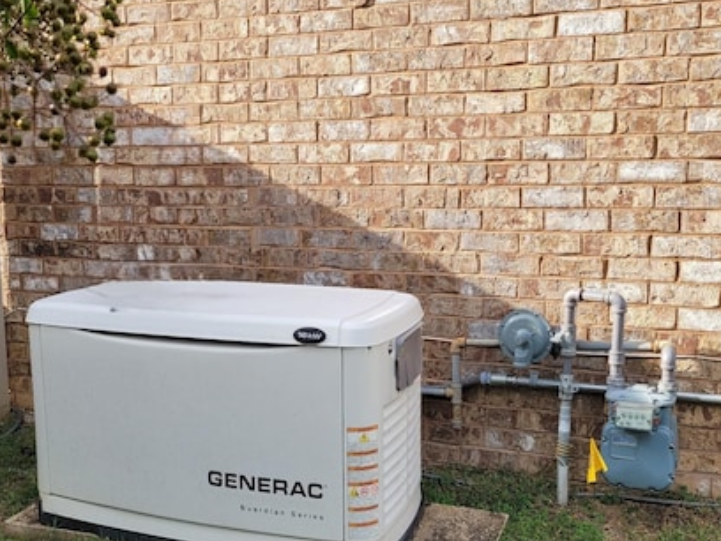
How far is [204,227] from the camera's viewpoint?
4.14 m

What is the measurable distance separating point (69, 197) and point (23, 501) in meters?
1.51

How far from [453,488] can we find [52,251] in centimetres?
229

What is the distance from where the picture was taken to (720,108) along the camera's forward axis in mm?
3345

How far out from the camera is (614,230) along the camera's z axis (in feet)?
11.5

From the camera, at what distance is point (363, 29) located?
3.77 m

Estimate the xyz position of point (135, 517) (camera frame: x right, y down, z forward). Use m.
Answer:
(-0.80, 0.87, 3.09)

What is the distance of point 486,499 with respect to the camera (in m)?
3.57

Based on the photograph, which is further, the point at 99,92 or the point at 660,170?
the point at 99,92

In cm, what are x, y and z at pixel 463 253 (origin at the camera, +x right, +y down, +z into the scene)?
(43, -7, 374)

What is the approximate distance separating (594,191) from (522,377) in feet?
2.62

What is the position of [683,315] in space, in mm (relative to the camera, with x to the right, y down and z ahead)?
(1227, 174, 3467)

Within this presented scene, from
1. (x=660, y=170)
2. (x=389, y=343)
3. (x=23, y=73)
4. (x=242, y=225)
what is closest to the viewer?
(x=23, y=73)

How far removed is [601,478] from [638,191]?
1.13m

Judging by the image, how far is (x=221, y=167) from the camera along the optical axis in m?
4.07

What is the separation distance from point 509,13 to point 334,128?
2.77 ft

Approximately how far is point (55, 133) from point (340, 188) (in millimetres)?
2269

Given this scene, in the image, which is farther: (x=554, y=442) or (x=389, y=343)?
(x=554, y=442)

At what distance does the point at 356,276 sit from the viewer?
391 cm

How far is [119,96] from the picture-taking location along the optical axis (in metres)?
4.21

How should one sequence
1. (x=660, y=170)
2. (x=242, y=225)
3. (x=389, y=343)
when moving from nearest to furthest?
(x=389, y=343), (x=660, y=170), (x=242, y=225)

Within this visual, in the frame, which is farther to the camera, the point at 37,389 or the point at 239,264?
the point at 239,264

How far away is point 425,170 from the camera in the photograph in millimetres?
3747
